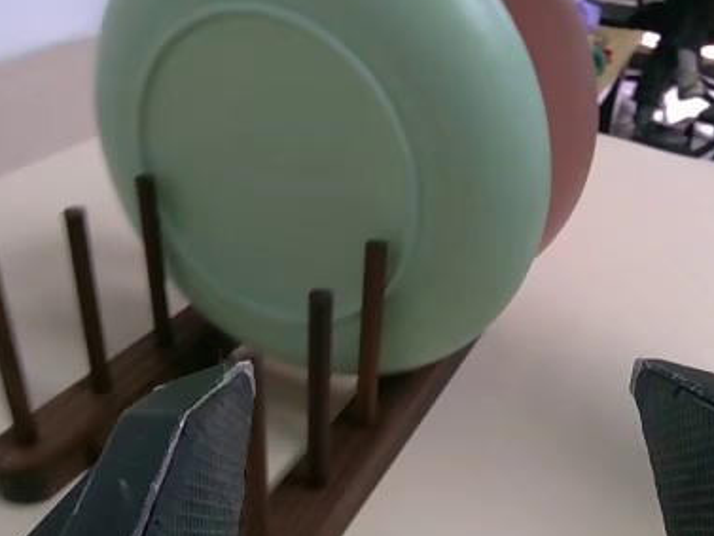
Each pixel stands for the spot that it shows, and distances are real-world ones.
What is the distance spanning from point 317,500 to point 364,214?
10.1 centimetres

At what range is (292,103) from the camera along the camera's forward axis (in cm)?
25.8

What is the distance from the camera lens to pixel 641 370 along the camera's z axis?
0.103m

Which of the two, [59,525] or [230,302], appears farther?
[230,302]

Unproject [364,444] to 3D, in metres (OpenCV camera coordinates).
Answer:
(0.003, 0.068, 0.285)

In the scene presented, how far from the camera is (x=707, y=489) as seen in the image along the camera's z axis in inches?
3.16

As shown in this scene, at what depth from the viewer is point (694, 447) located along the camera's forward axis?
84mm

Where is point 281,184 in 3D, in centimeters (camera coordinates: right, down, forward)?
(-2.7, -3.0, 27.5)

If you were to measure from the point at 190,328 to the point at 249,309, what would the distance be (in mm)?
48

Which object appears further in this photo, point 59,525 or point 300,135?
point 300,135

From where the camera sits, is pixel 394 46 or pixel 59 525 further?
pixel 394 46

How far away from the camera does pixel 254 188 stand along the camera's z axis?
0.923ft

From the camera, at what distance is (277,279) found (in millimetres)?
296

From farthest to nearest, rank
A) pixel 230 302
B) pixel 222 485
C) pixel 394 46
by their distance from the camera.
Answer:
pixel 230 302, pixel 394 46, pixel 222 485

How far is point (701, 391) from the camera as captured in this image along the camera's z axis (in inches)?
3.30

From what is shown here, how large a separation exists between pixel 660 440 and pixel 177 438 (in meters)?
0.062

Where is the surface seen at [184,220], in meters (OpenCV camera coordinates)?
(-0.069, -0.019, 0.306)

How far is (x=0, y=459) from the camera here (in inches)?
10.58

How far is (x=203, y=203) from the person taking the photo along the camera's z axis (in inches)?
11.68

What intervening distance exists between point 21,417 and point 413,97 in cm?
17.8

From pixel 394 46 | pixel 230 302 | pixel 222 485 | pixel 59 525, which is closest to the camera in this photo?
pixel 59 525

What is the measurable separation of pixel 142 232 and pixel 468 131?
0.469 feet

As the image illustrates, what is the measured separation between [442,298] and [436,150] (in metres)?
0.054
